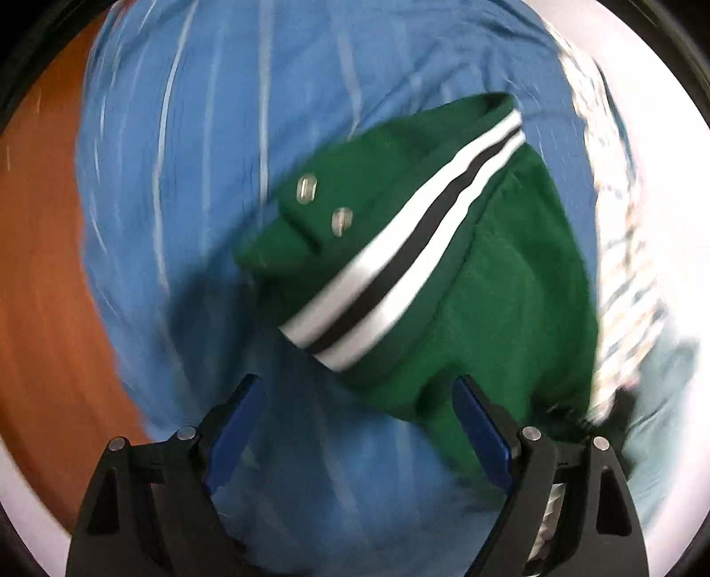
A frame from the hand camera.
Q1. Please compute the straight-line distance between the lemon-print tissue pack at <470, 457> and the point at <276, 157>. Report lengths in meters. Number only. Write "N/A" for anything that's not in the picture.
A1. N/A

